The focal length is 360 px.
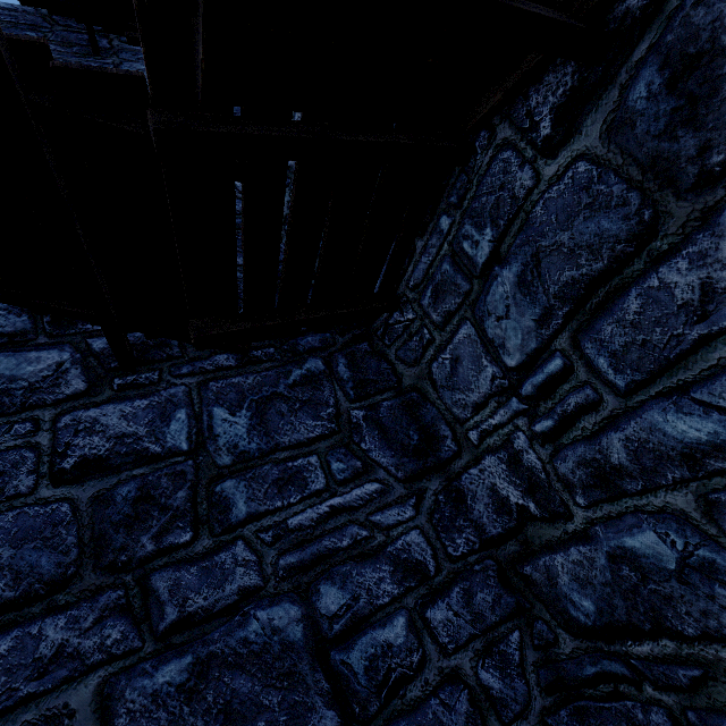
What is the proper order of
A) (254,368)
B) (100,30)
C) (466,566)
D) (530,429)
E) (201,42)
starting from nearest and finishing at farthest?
(201,42) → (530,429) → (466,566) → (254,368) → (100,30)

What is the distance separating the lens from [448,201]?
8.16 ft

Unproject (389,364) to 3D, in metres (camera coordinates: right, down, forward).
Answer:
(0.25, 0.02, 3.46)

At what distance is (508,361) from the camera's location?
2320 millimetres

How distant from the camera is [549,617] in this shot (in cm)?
240

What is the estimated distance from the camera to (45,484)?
2.34m

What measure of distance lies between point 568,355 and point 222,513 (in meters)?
2.40

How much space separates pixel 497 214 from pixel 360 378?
1.84m

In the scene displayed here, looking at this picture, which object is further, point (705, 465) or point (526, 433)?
point (526, 433)

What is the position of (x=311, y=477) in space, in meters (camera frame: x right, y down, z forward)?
(-0.40, 0.88, 2.80)

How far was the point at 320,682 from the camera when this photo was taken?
2133mm

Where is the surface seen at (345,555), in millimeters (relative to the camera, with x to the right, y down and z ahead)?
(-124, 1352, 2553)

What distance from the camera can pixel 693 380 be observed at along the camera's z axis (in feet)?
4.90

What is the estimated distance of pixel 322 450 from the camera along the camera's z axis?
9.68 ft

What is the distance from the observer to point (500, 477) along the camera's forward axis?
2.60m

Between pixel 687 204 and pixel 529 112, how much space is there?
0.91 m

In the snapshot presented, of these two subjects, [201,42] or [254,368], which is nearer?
[201,42]

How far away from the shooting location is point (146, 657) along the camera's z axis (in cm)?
201

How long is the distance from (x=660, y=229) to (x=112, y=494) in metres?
3.34

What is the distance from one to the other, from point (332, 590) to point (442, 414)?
4.97 feet

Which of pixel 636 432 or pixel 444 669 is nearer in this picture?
pixel 636 432

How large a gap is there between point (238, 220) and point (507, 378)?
3.59 meters

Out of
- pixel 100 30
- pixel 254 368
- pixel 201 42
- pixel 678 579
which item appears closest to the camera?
pixel 201 42
